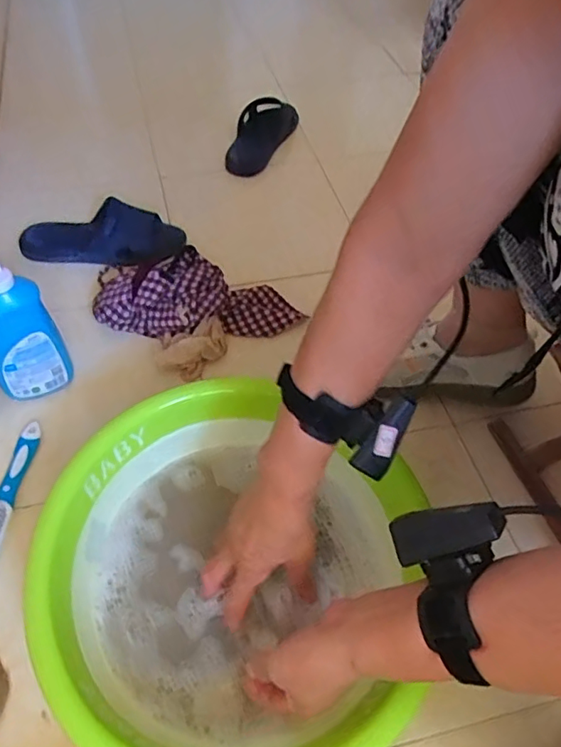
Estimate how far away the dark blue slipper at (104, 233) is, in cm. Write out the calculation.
Opposite edges: (22, 231), (187, 242)
True span parallel to the image plane ≈ 25.6 cm
Span in the image = √((187 − 22)² + (242 − 231)²) = 165 px
Focal length ≈ 540 px
Distance from the camera = focal length × true span ÷ span in the image = 540 × 25.6 ÷ 165 = 83.8 cm
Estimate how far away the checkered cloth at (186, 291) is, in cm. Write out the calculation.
Opposite edges: (94, 317), (304, 314)
True span parallel to the image plane ≈ 29.4 cm
Span in the image = √((304 − 94)² + (317 − 314)²) = 210 px
Distance from the camera = focal length × true span ÷ span in the image = 540 × 29.4 ÷ 210 = 75.6 cm
